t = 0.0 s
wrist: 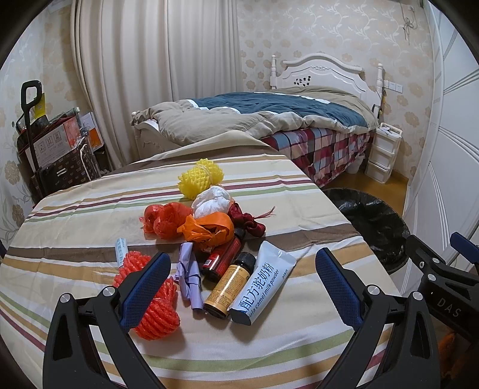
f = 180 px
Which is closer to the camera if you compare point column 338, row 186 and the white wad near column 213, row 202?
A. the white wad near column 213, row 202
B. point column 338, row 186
A. the white wad near column 213, row 202
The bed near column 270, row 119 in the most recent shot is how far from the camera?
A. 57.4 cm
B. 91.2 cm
A. 57.4 cm
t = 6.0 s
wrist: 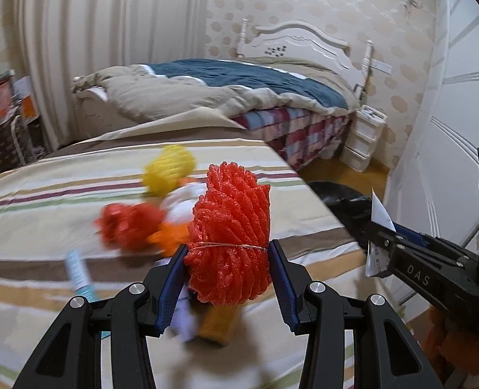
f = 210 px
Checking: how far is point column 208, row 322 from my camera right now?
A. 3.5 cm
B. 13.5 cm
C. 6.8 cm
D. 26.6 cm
B. 13.5 cm
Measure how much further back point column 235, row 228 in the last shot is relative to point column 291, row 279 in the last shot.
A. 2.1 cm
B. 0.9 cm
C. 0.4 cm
A. 2.1 cm
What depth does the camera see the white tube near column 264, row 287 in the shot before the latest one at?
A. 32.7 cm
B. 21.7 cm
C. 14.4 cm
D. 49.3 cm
C. 14.4 cm
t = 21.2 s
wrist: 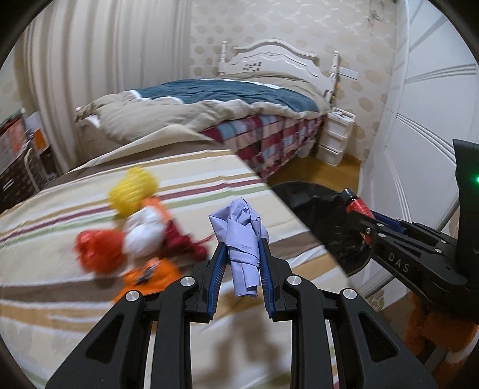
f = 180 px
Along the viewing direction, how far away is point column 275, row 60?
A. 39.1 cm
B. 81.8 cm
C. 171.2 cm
C. 171.2 cm
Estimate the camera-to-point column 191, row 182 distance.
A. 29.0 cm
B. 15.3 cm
A. 29.0 cm
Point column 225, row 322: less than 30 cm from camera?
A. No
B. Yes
B. Yes
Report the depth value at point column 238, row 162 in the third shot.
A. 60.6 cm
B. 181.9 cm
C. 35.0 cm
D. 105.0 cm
C. 35.0 cm
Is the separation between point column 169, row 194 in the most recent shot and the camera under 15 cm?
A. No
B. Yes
A. No
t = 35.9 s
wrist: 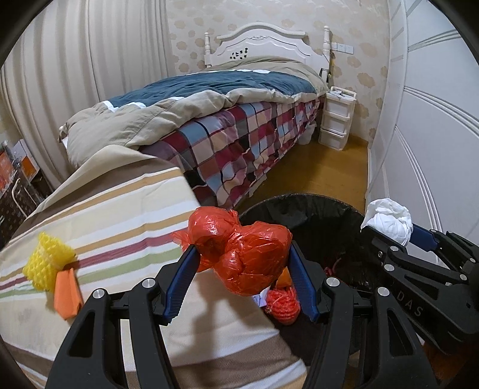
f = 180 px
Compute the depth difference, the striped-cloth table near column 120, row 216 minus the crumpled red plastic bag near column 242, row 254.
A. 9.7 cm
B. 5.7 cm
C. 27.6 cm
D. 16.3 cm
A. 9.7 cm
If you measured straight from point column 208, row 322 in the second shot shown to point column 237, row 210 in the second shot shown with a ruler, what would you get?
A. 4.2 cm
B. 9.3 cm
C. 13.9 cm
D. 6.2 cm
B. 9.3 cm
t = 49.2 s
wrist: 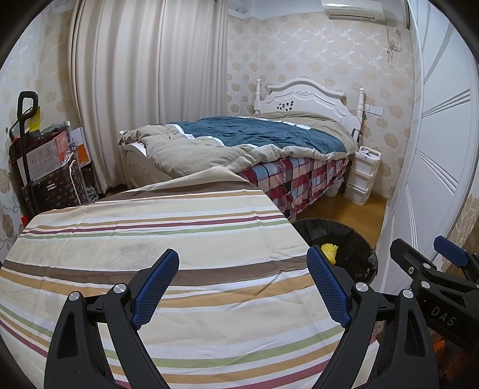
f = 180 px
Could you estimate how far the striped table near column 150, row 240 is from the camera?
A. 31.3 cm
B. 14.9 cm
A. 31.3 cm
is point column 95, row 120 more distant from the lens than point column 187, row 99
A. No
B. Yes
A. No
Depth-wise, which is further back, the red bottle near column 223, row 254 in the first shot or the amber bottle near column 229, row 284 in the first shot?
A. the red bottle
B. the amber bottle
A. the red bottle
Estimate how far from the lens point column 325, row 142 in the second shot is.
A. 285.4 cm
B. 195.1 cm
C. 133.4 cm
C. 133.4 cm
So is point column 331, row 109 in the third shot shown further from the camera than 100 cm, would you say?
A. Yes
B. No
A. Yes
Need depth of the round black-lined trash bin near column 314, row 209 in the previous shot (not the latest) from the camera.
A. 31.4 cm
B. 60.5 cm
A. 31.4 cm
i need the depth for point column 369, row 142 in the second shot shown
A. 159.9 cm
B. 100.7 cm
A. 159.9 cm
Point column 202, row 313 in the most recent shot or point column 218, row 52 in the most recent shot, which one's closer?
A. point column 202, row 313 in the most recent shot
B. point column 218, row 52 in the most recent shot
A. point column 202, row 313 in the most recent shot
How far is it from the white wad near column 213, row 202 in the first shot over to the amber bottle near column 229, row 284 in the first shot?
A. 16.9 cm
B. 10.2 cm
B. 10.2 cm
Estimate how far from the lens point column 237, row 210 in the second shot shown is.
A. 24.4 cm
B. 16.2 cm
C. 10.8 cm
C. 10.8 cm
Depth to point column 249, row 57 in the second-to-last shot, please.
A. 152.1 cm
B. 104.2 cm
A. 152.1 cm
